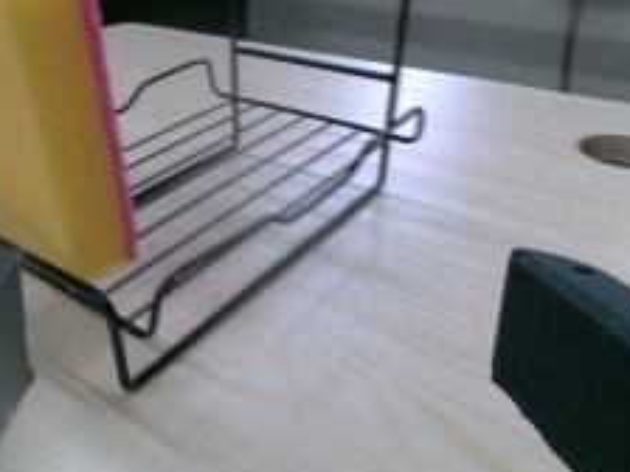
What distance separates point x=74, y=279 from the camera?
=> approximately 7.8 inches
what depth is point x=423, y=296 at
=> approximately 10.7 inches
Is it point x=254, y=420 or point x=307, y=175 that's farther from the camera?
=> point x=307, y=175
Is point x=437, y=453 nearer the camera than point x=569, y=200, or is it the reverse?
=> point x=437, y=453
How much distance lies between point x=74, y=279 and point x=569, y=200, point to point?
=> approximately 10.2 inches
